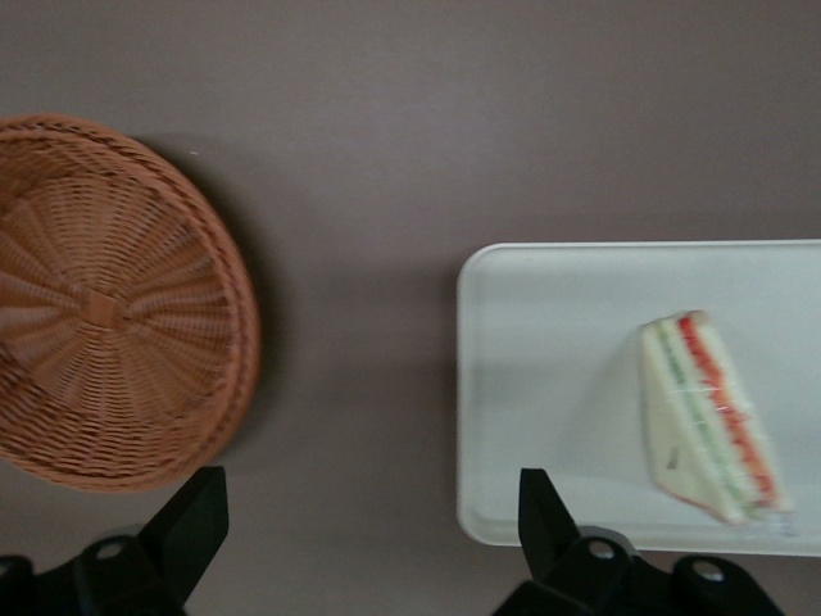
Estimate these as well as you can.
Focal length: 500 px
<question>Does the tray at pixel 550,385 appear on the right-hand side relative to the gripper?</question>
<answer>Yep.</answer>
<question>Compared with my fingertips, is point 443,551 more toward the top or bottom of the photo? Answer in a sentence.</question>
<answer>Point 443,551 is closer to the bottom edge than the fingertips.</answer>
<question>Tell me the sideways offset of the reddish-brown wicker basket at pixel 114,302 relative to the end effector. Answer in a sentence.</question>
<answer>The arm's lateral step to align the jaws with the reddish-brown wicker basket at pixel 114,302 is 0.235 metres left.</answer>
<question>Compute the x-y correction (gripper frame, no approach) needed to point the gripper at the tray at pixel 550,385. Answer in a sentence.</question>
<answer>The alignment correction needed for the tray at pixel 550,385 in the tool frame is 0.126 metres right and 0.046 metres down.</answer>
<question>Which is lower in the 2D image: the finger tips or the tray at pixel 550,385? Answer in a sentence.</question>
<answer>In the 2D image, the finger tips appear lower than the tray at pixel 550,385.</answer>
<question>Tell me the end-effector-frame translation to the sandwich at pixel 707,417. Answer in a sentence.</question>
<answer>Measured from the fingertips in the end effector's frame, the sandwich at pixel 707,417 lies 0.217 metres right, 0.049 metres down and 0.173 metres forward.</answer>
